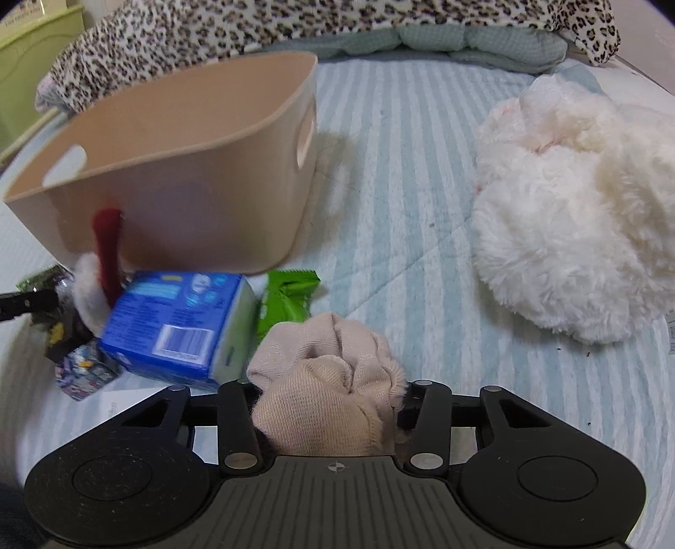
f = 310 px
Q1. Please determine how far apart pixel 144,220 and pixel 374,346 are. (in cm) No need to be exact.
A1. 16 centimetres.

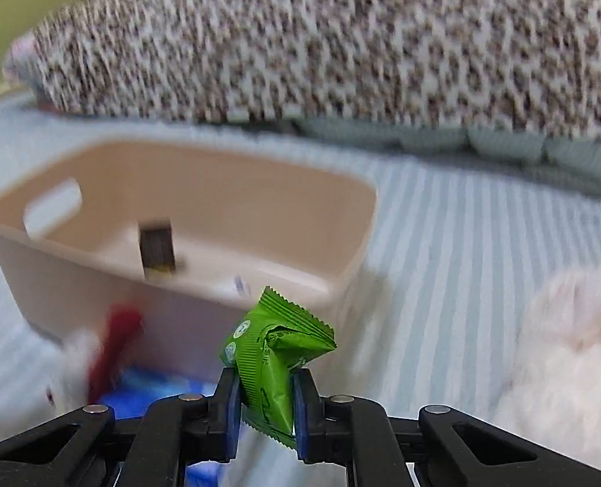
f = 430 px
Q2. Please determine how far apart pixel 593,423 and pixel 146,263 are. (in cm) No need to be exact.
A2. 39 centimetres.

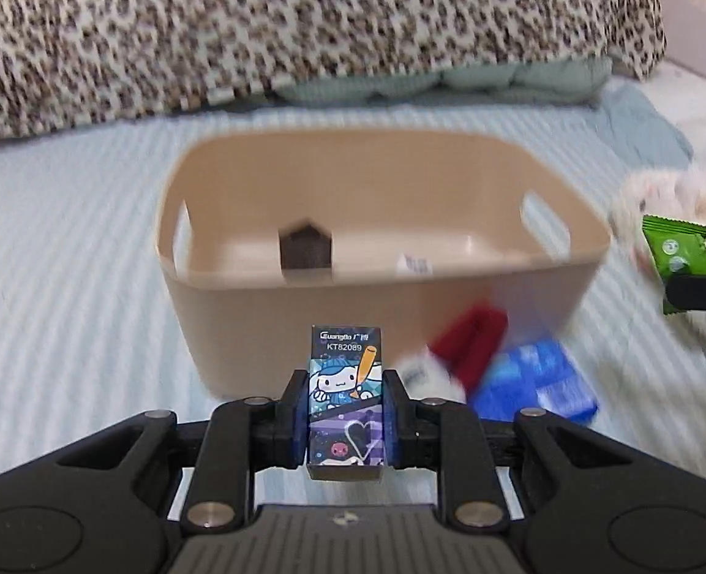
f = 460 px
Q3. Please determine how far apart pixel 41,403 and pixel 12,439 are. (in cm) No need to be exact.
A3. 4 centimetres.

